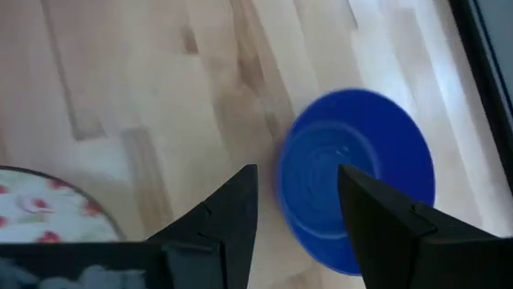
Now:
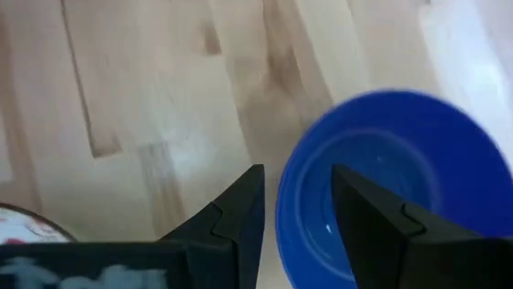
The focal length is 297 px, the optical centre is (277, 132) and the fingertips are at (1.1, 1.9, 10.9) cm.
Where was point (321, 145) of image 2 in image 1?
[296, 134]
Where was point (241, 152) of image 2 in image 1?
[215, 139]
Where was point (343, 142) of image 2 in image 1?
[313, 132]
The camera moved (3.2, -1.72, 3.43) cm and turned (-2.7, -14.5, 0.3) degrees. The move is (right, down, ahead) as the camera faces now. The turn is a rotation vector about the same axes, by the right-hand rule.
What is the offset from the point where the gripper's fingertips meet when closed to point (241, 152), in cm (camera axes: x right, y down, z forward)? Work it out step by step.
Match in image 1: (215, 139)
Lens distortion: small
Corrected for the turn = (215, 139) rotated by (2.7, 14.5, -0.3) degrees = (291, 125)
Disparity in x = 291 - 241 = 50 px
Pixels from centre = 291 - 277 = 14 px
Depth = (focal length · move right - pixels from centre · move ahead) / disparity = (297 · 3.2 - 14 · 3.43) / 50 = (950.4 - 48.02) / 50 = 902.38 / 50 = 18.0 cm
Right of the camera = (x - centre x) · depth / focal length = (241 - 277) · 18.0 / 297 = -2.2 cm
Down from the camera = (y - centre y) · depth / focal length = (152 - 132) · 18.0 / 297 = 1.2 cm
From the fingertips = (right, down, depth) - fingertips = (-2.2, 1.2, 18.0) - (1.1, 1.9, 10.9) = (-3.3, -0.7, 7.1) cm
Is that point where the fingertips would close? no
